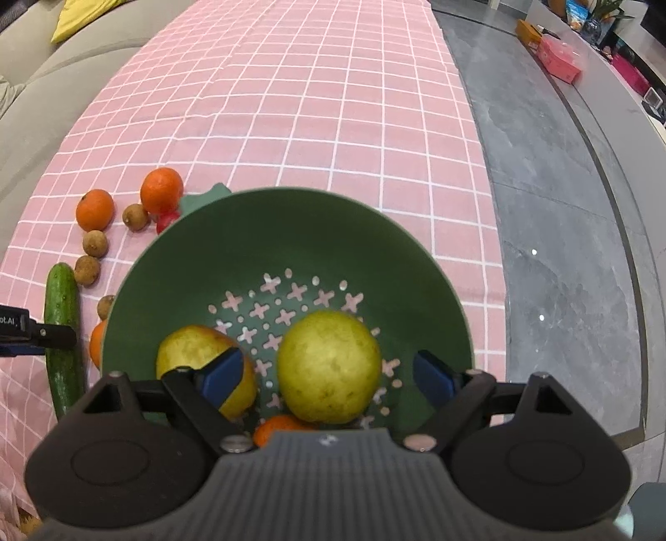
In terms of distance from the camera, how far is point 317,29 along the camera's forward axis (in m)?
0.404

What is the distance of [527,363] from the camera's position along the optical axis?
0.626 meters

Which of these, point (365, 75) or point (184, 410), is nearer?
point (184, 410)

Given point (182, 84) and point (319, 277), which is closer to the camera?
point (319, 277)

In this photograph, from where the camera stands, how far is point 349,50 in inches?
14.70

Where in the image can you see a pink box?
[560,63]

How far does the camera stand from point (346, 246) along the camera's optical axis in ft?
0.632

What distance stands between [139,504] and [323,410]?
0.108 metres

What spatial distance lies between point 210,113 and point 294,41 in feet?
0.689

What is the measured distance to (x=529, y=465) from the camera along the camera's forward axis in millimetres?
44

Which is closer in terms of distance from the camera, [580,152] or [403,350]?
[403,350]

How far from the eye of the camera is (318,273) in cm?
21.9

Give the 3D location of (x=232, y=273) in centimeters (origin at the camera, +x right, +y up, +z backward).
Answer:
(-6.9, 0.5, -21.1)

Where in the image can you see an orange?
(274, 426)

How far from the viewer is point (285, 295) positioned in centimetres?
22.6

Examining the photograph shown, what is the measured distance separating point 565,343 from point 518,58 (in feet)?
5.317

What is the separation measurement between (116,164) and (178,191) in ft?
0.466

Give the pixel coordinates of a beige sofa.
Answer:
[50, 83]

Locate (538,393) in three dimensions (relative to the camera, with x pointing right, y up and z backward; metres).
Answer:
(0.059, -0.032, -0.070)

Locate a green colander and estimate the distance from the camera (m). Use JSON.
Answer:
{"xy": [291, 233], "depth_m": 0.195}

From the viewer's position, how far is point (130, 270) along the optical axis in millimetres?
152
